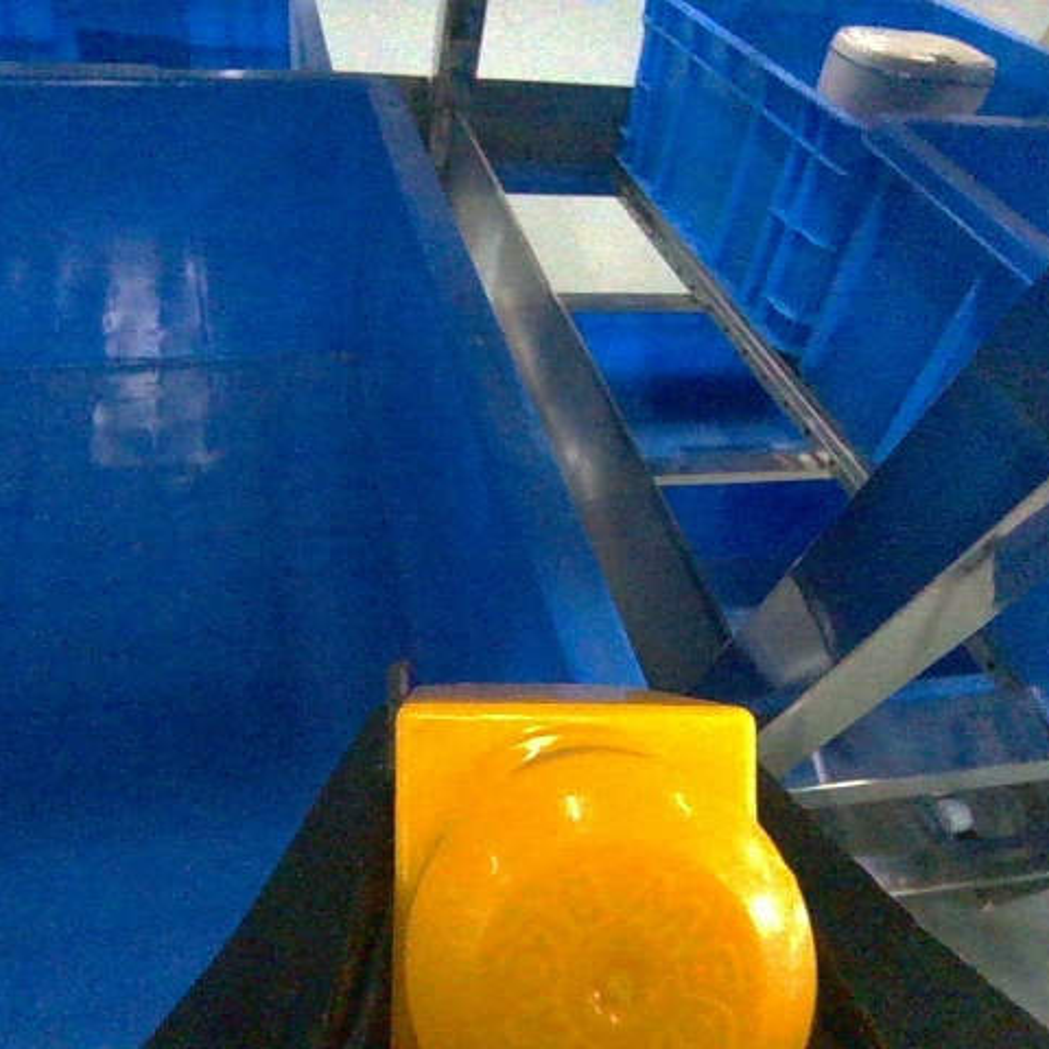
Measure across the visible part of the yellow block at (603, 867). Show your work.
Physical size ~ 3.1 cm
Edges: (394, 867), (787, 867)
Size in pixels = 787 - 394 = 393 px
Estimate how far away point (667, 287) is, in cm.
81.2
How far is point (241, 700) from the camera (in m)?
0.387
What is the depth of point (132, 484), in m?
0.469
